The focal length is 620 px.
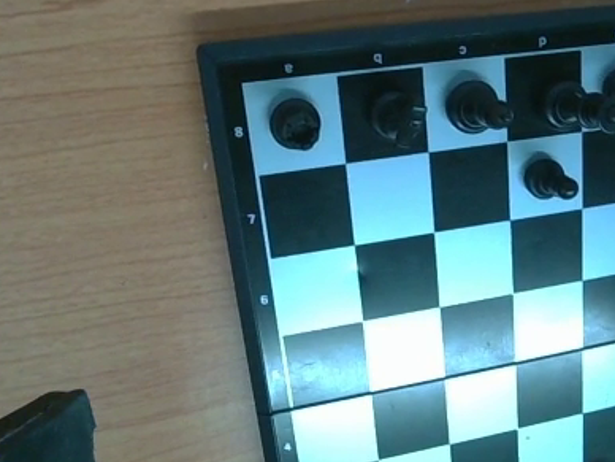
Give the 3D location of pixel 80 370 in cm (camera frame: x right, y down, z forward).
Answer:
(-8.8, 5.4, 25.4)

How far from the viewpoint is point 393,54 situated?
0.709ft

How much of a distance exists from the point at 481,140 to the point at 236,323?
12.1 cm

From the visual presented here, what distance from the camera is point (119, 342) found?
253mm

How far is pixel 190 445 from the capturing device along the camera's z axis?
0.269 m

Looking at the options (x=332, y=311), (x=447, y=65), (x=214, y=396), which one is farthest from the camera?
(x=214, y=396)

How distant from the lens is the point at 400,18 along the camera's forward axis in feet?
0.750

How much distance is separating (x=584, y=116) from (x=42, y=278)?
0.205 m

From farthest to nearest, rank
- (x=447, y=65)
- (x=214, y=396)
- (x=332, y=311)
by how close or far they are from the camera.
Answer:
(x=214, y=396) → (x=332, y=311) → (x=447, y=65)

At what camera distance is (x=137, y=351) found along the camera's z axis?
0.255 metres

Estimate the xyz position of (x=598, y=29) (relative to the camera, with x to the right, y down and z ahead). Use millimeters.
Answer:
(110, -76, 221)

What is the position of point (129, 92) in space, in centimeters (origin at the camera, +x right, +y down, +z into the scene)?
(-6.3, -4.9, 22.7)

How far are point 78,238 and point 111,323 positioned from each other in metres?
0.036

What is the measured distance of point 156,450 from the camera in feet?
0.880

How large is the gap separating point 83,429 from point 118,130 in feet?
0.497

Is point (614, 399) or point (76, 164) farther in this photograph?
point (614, 399)

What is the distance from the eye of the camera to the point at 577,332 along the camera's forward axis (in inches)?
10.14

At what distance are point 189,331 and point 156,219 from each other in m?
0.047

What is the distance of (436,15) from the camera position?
0.753ft

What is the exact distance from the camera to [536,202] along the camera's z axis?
0.781ft

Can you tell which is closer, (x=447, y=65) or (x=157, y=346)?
(x=447, y=65)

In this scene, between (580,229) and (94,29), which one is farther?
(580,229)

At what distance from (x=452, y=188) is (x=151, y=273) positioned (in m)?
0.120
